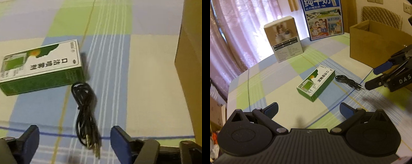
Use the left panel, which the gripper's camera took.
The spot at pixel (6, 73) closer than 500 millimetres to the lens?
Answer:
yes
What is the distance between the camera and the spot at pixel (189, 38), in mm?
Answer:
195
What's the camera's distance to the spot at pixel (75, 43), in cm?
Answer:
26.6
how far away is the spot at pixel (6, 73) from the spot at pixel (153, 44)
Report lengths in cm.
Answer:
21.4
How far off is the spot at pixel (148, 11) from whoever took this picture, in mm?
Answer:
351
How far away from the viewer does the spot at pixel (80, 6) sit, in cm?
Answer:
38.4
